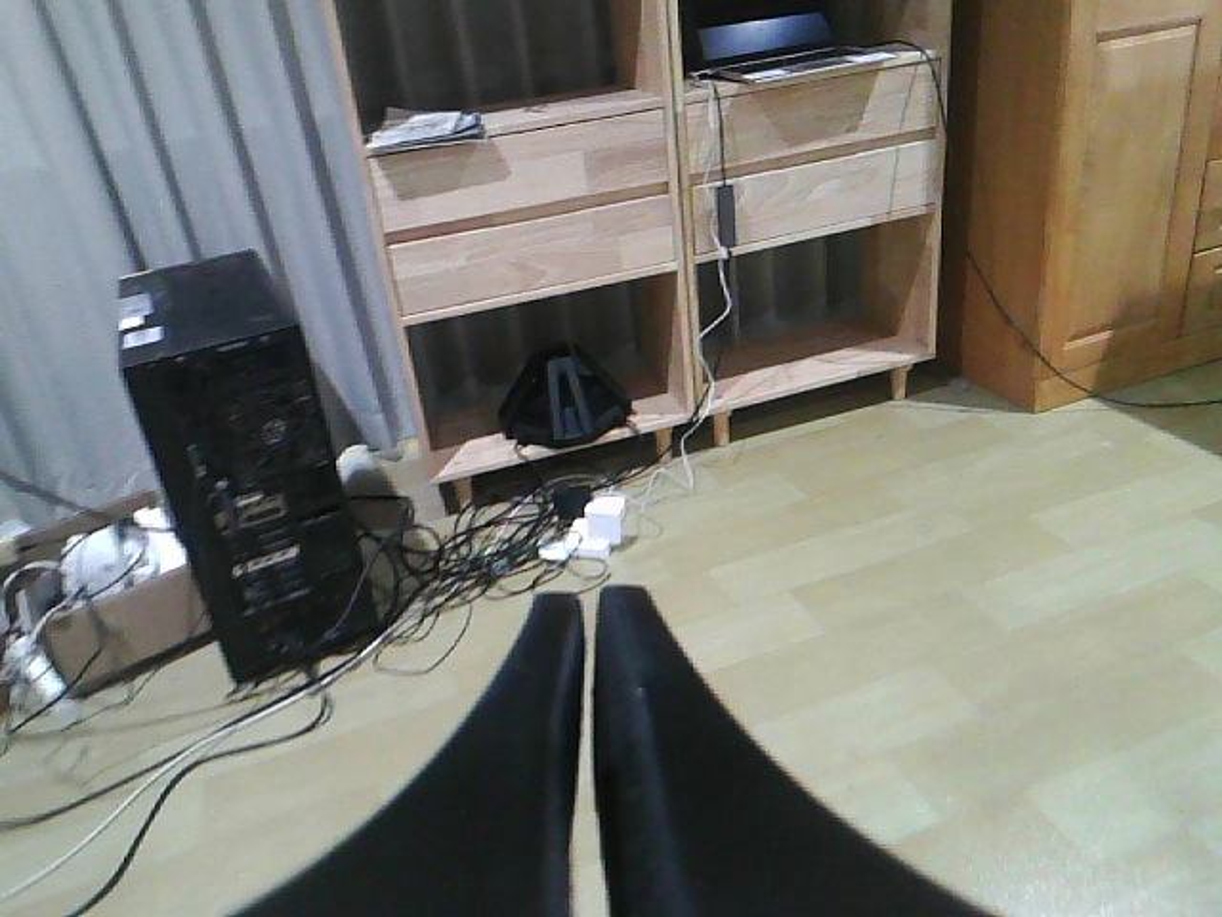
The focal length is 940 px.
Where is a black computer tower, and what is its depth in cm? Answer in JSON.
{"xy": [241, 461], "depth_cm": 143.2}
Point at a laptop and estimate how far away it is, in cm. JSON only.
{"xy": [774, 42], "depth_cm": 194.2}
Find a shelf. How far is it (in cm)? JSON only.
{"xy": [526, 213], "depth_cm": 174.9}
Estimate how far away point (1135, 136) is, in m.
1.886
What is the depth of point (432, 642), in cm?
162.7
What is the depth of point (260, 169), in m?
1.985
